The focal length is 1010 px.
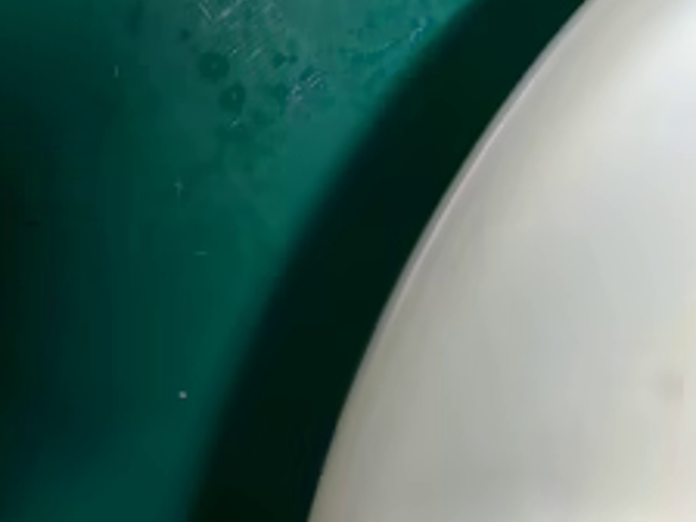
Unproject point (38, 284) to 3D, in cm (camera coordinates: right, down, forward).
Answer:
(-2.8, 0.2, 9.1)

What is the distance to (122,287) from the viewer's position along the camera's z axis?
0.306 ft

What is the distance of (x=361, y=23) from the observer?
9.7 centimetres

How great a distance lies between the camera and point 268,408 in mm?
99

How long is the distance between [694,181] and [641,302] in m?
0.01

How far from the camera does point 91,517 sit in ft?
0.31

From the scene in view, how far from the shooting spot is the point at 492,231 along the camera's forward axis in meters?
0.10

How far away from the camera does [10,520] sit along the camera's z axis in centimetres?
9.3

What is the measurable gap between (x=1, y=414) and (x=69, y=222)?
1.9 centimetres

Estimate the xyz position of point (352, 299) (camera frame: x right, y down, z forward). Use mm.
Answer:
(0, 4, 101)

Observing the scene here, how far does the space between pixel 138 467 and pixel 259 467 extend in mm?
12

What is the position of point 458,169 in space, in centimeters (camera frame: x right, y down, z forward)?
(1.1, -0.9, 10.3)

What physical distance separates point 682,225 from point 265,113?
4.6 cm

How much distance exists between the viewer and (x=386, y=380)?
10.0 centimetres

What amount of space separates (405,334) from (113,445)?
3.0 centimetres

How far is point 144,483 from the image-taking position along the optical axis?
96mm

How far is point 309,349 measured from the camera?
100 millimetres
